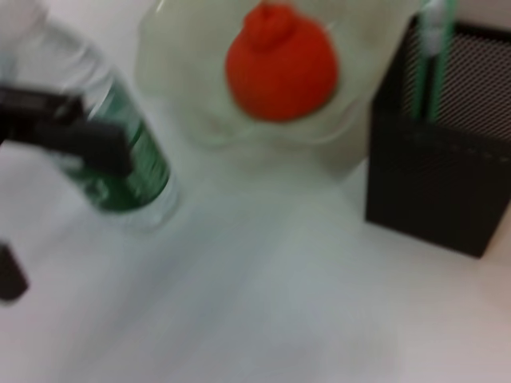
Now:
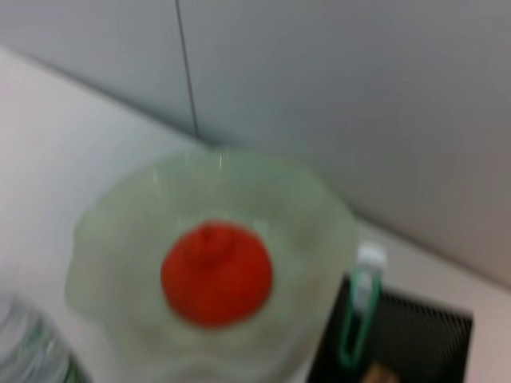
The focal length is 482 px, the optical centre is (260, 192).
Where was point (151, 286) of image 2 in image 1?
[214, 85]
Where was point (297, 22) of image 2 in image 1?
out of view
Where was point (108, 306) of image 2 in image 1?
[172, 90]
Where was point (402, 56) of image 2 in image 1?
out of view
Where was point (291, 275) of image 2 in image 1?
[359, 70]
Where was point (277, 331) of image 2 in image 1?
[342, 121]
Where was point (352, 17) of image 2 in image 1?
out of view
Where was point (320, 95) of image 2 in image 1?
out of view
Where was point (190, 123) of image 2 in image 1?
out of view
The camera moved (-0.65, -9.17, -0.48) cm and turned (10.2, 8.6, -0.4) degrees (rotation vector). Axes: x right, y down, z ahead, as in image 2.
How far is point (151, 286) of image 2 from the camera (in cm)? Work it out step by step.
Same point in image 1: (214, 85)
Lens distortion: small
With the camera's turn undone = (214, 85) rotated by (-10.2, -8.6, 0.4) degrees = (142, 171)
Parallax in y = 171 − 286 = -115 px
Pixels from centre = 171 − 192 = -21 px
Depth = (focal length × move down − pixels from centre × move ahead) / parallax = (482 × (-9.17) − (-21) × (-0.48)) / (-115) = (-4419.94 − 10.08) / (-115) = -4430.02 / (-115) = 38.5 cm
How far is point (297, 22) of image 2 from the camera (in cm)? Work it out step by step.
Same point in image 1: out of view, so can't triangulate
Depth by eye ≈ 37.8 cm
